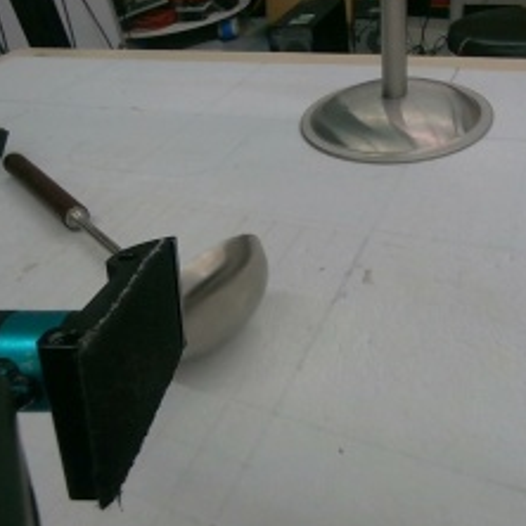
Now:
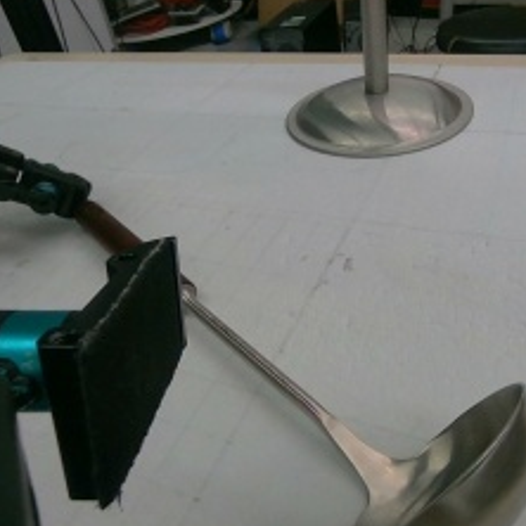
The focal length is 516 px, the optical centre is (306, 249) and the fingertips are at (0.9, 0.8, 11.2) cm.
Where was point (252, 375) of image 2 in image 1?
[270, 393]
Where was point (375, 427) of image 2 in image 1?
[399, 454]
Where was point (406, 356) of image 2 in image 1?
[430, 377]
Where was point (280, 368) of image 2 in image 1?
[299, 387]
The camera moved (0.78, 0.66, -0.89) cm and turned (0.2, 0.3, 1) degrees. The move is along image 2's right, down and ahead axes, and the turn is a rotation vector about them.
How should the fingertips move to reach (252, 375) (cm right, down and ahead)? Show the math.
In image 1: (270, 393)
Lens distortion: small
With the camera's turn undone = (270, 393) rotated by (-0.2, -0.3, -1) degrees = (270, 396)
Parallax in y = 396 - 375 = 21 px
Pixels from centre = 396 - 249 = 147 px
Depth = (focal length * move down - pixels from centre * move ahead) / parallax = (516 * 0.66 - 147 * (-0.89)) / 21 = (340.56 - (-130.83)) / 21 = 471.39 / 21 = 22.4 cm
Right of the camera = (x - centre x) * depth / focal length = (252 - 306) * 22.4 / 516 = -2.3 cm
Down from the camera = (y - centre y) * depth / focal length = (375 - 249) * 22.4 / 516 = 5.5 cm
From the fingertips = (right, down, depth) - fingertips = (-2.3, 5.5, 22.4) - (0.9, 0.8, 11.2) = (-3.2, 4.7, 11.2) cm
Between the fingers? no
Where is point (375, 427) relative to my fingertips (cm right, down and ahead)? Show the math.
In image 1: (399, 454)
Lens distortion: small
With the camera's turn undone = (399, 454) rotated by (-0.2, -0.3, -1) degrees = (400, 454)
Parallax in y = 454 - 427 = 27 px
Pixels from centre = 454 - 249 = 205 px
Depth = (focal length * move down - pixels from centre * move ahead) / parallax = (516 * 0.66 - 205 * (-0.89)) / 27 = (340.56 - (-182.45)) / 27 = 523.01 / 27 = 19.4 cm
Right of the camera = (x - centre x) * depth / focal length = (375 - 306) * 19.4 / 516 = 2.6 cm
Down from the camera = (y - centre y) * depth / focal length = (427 - 249) * 19.4 / 516 = 6.7 cm
From the fingertips = (right, down, depth) - fingertips = (2.6, 6.7, 19.4) - (0.9, 0.8, 11.2) = (1.7, 5.9, 8.2) cm
Between the fingers? no
